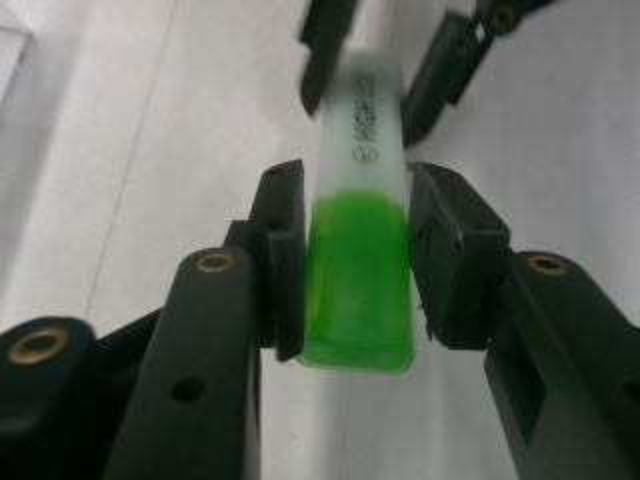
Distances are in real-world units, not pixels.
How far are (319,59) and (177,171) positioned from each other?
0.228 ft

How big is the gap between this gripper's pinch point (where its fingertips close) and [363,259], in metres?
0.020

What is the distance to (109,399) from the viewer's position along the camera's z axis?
0.066m

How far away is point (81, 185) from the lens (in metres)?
0.163

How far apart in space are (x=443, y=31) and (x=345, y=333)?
0.298ft

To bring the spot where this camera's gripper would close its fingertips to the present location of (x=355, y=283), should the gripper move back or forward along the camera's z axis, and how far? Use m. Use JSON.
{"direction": "back", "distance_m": 0.019}

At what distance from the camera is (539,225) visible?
0.492ft

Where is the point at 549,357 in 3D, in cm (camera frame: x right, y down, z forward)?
(3.3, 1.7, 6.1)

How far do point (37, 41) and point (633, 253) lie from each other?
24.5 centimetres

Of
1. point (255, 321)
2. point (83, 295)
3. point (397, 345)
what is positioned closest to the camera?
point (255, 321)

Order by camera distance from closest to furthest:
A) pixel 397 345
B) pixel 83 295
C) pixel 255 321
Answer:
pixel 255 321 < pixel 397 345 < pixel 83 295

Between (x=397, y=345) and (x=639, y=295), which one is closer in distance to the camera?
(x=397, y=345)

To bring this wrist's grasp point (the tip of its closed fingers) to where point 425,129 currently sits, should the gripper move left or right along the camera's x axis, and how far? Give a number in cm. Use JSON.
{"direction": "right", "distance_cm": 2.7}

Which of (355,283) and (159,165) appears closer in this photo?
(355,283)

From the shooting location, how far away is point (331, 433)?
13.5 cm

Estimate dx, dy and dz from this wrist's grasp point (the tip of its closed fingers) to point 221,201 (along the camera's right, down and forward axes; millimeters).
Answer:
(-43, -10, 51)

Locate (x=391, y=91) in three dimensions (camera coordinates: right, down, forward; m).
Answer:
(0.023, -0.047, 0.138)

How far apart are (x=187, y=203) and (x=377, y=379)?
0.091 m

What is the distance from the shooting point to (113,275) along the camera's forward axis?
0.501 feet

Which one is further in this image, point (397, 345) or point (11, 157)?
point (11, 157)

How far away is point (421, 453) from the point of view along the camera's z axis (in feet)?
0.432

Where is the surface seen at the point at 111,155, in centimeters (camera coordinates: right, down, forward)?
(-7.9, -3.2, 16.6)

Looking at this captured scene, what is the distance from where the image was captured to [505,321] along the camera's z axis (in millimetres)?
78

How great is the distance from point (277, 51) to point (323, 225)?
0.112 m

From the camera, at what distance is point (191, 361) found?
5.8 centimetres

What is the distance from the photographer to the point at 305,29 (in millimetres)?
127

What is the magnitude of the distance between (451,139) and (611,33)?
8.3cm
